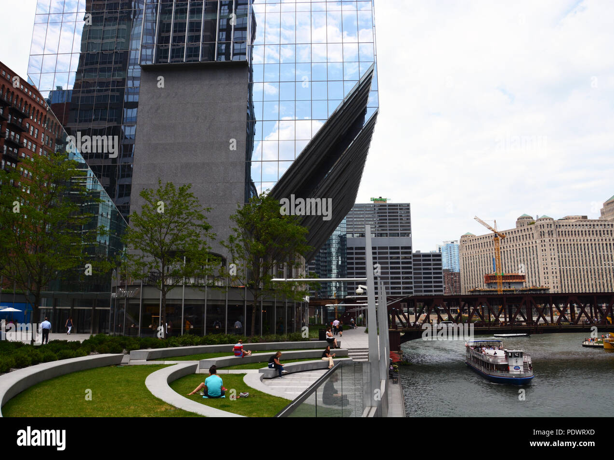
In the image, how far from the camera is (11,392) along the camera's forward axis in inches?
470

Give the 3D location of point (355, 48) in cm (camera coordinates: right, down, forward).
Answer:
(485, -1809, 4445)

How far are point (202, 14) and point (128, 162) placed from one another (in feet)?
55.7

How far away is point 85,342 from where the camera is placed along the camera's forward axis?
22.0 m

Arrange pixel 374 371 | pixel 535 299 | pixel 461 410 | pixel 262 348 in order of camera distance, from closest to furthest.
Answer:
pixel 374 371 → pixel 262 348 → pixel 461 410 → pixel 535 299

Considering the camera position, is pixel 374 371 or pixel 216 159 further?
pixel 216 159

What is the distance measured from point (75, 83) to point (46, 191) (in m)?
27.6

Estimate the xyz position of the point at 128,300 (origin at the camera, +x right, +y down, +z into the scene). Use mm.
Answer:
(-13305, 5234, 33213)

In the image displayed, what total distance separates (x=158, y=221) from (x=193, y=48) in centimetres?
2473

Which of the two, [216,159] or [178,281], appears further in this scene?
[216,159]

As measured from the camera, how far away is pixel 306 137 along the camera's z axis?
4159cm

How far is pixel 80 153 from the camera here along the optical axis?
4587 centimetres

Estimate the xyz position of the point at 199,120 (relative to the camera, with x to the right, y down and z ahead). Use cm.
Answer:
(-1075, -1101, 4453)

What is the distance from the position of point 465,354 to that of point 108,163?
195ft

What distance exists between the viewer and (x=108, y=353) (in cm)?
2130

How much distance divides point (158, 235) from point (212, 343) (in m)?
10.4

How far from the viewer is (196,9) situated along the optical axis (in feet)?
151

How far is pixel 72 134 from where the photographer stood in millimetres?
45965

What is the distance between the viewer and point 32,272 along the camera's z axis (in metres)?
24.4

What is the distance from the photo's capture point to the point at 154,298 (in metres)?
32.8

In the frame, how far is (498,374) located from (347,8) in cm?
4060

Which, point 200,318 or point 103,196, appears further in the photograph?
point 103,196

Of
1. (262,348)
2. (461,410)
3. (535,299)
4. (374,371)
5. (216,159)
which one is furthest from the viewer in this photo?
(535,299)
